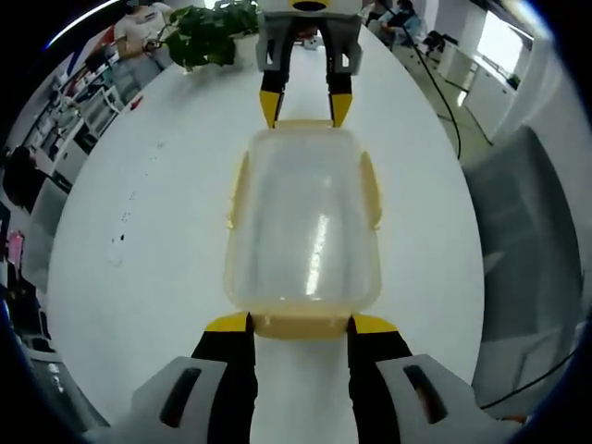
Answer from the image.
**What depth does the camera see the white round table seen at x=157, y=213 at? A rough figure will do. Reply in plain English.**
It's 25 cm away.

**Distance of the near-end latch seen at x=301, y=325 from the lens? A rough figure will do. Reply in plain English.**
Somewhere near 11 cm.

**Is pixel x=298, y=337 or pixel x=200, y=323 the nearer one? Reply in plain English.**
Pixel x=298, y=337 is nearer.

